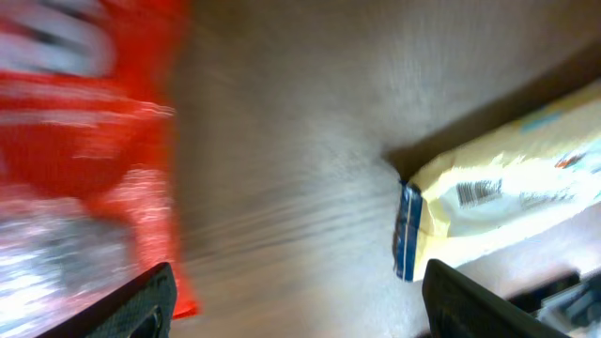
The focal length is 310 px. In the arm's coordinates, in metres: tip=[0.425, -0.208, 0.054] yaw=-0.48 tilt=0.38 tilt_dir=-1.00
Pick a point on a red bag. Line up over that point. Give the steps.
Red bag: at (86, 115)
Going straight down, the gripper lands at: (256, 166)
Offset right in the image ≈ -0.057 m
Offset up in the image ≈ 0.036 m
Image right, in the arm's axes = (cos(yaw), sin(yaw)) = (cos(-0.48), sin(-0.48)) = (0.887, -0.462)
Image up, in the arm's axes = (-sin(yaw), cos(yaw)) = (0.462, 0.887)
Move = offset right × image right + offset up × image up = -0.057 × (0.887, -0.462) + 0.036 × (0.462, 0.887) = (-0.034, 0.058) m
New position = tip + move = (0.425, -0.208) + (-0.034, 0.058) = (0.391, -0.150) m
Length of the move = √((-0.034)² + 0.058²) = 0.067 m
Lined up before moving (within 0.02 m)? 0.067 ≥ 0.02, so no
